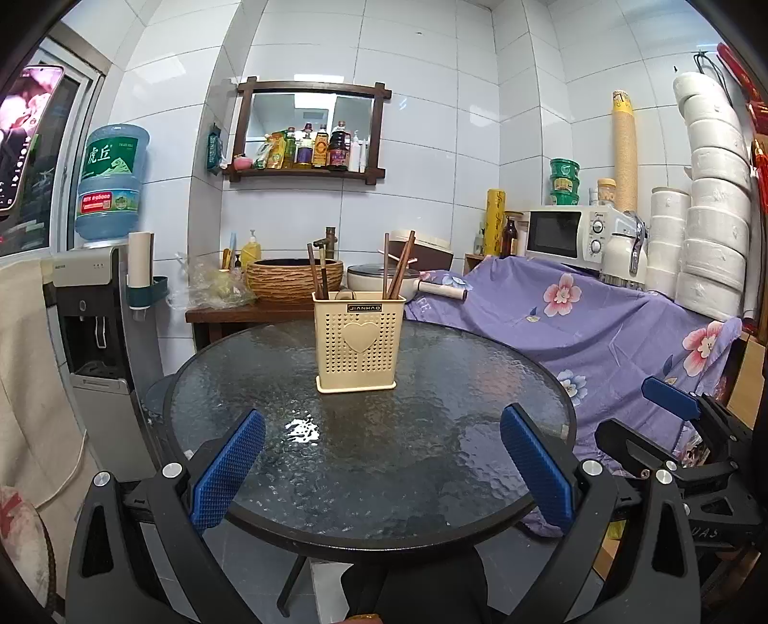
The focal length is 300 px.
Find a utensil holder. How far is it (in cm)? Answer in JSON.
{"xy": [355, 332], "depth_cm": 44.8}
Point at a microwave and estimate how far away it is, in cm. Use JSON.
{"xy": [569, 234], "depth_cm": 95.1}
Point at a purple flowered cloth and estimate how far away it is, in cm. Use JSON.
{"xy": [598, 336], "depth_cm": 69.1}
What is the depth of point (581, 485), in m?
0.062
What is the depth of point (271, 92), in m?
1.061
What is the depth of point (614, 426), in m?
0.105
